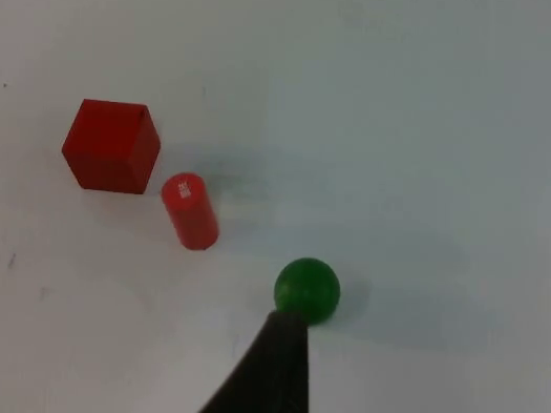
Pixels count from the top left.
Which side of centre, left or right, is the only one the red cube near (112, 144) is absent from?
right
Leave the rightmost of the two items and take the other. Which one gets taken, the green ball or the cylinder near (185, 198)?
the cylinder
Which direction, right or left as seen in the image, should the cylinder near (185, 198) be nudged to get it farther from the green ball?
left
